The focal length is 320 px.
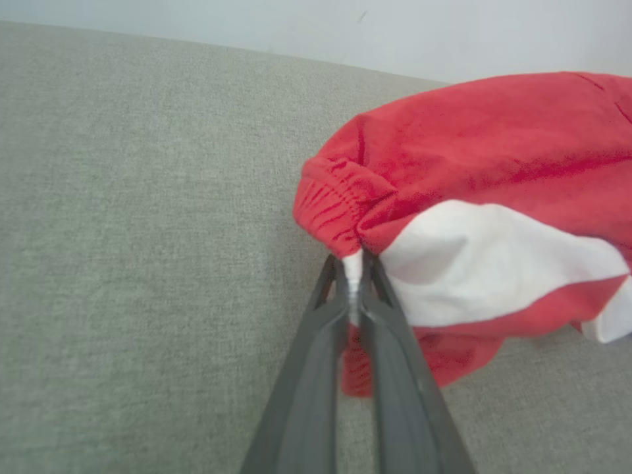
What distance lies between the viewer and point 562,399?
0.443ft

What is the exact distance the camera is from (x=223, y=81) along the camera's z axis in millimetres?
234

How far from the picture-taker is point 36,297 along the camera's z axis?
0.389 feet

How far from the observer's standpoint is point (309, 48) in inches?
18.77

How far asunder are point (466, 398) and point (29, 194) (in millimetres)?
209

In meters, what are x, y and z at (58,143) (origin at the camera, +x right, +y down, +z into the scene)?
(-0.128, -0.046, 0.166)

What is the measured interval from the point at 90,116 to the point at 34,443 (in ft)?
0.525

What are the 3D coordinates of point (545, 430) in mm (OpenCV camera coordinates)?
(101, 86, 126)

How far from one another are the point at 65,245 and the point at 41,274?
0.014 metres

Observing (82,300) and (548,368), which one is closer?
(82,300)

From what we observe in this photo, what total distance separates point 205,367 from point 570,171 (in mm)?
181

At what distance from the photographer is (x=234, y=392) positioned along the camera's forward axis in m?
0.112

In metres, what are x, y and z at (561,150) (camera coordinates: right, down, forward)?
(0.112, -0.040, 0.135)

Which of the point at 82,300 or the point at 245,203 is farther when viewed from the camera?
the point at 245,203

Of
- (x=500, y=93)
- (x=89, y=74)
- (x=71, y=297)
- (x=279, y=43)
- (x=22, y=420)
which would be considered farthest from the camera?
(x=279, y=43)

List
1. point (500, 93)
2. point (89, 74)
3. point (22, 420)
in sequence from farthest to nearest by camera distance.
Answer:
point (89, 74), point (500, 93), point (22, 420)

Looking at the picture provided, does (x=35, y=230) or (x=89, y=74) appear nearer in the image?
(x=35, y=230)

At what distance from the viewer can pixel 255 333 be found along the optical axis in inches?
4.93

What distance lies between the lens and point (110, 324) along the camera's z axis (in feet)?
0.386

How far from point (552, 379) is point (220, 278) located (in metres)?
0.163

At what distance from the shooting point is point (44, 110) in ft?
0.591

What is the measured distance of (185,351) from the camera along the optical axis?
4.59 inches

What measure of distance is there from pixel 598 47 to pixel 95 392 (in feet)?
2.730
